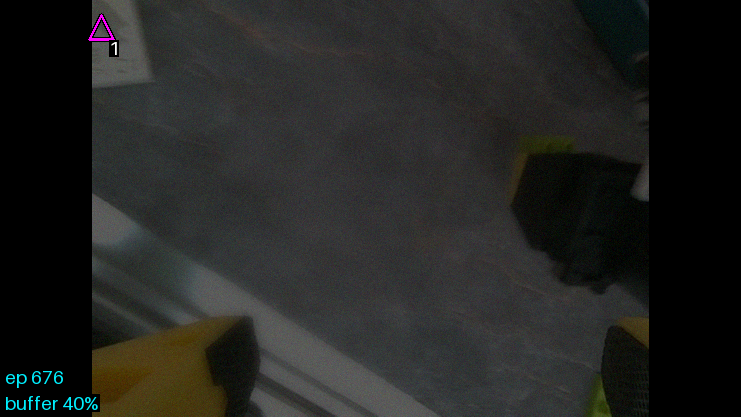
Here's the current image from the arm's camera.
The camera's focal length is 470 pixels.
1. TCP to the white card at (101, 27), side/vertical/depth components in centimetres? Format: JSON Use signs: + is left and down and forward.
{"left_cm": 16.1, "down_cm": -3.4, "forward_cm": 16.3}
